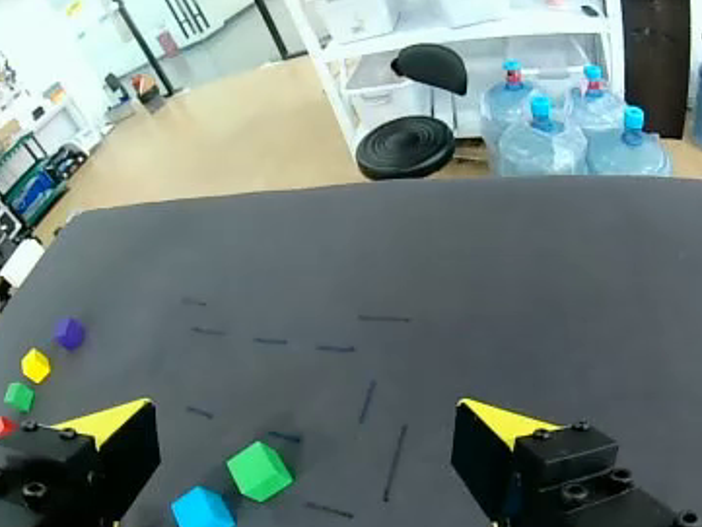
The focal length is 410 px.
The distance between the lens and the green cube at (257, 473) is ten inches.
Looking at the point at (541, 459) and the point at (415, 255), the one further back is the point at (415, 255).
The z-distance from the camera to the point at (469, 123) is sixty-three inches.
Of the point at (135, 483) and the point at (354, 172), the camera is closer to the point at (135, 483).
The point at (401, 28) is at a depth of fifty-two inches.
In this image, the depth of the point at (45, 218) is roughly one hundred twenty inches.
